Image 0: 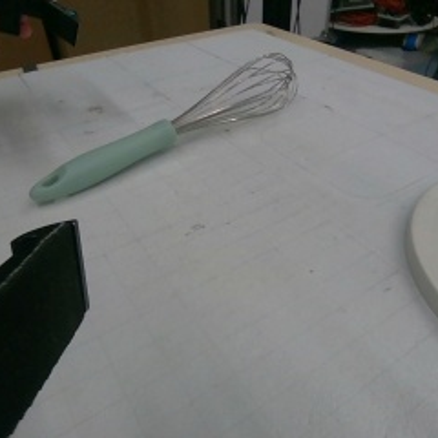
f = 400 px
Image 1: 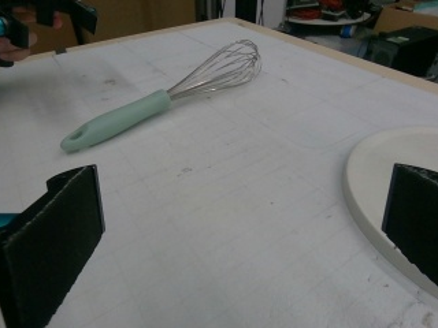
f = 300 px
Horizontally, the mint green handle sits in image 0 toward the left.
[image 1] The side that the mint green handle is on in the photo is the left.
